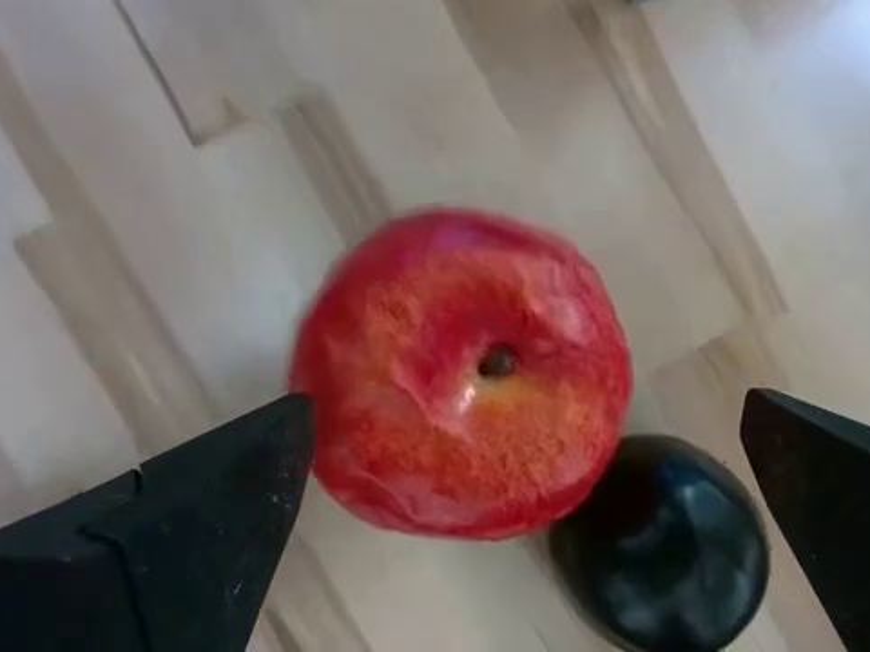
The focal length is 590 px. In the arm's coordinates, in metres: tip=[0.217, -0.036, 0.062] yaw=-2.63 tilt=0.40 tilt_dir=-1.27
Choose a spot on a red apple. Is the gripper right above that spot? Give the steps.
Red apple: at (461, 377)
Spot straight below the gripper: (538, 419)
Error right in the picture ≈ -0.016 m
Error up in the picture ≈ 0.008 m
Picture right, in the arm's axes = (cos(yaw), sin(yaw)) = (cos(-2.63), sin(-2.63)) = (-0.872, -0.490)
Picture up, in the arm's axes = (-sin(yaw), cos(yaw)) = (0.490, -0.872)
Move = error right · picture right + error up · picture up = -0.016 · (-0.872, -0.490) + 0.008 · (0.490, -0.872) = (0.018, 0.001) m
Goal = tip + move = (0.217, -0.036) + (0.018, 0.001) = (0.235, -0.035) m
Distance to move = √(0.018² + 0.001²) = 0.018 m
Lined up (within 0.02 m)? 0.018 < 0.02, so yes
